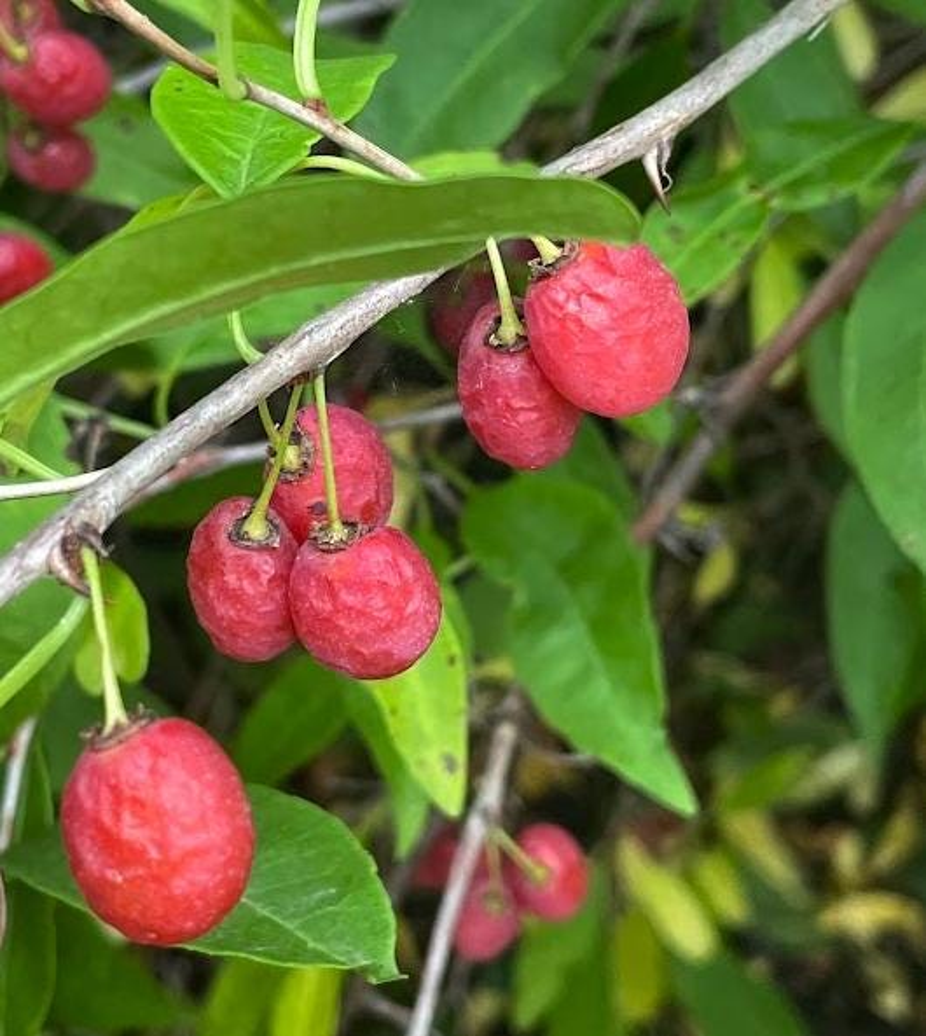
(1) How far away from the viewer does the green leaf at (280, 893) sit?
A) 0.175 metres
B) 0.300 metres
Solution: A
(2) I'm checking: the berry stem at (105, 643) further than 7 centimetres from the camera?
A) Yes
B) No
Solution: A
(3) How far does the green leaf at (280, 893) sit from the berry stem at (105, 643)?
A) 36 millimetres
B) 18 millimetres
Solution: A
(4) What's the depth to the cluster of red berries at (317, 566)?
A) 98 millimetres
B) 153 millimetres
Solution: B
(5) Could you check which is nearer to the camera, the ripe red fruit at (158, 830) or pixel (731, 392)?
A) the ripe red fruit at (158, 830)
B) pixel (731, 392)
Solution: A
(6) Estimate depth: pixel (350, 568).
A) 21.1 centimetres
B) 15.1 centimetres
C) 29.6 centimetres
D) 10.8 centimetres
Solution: B
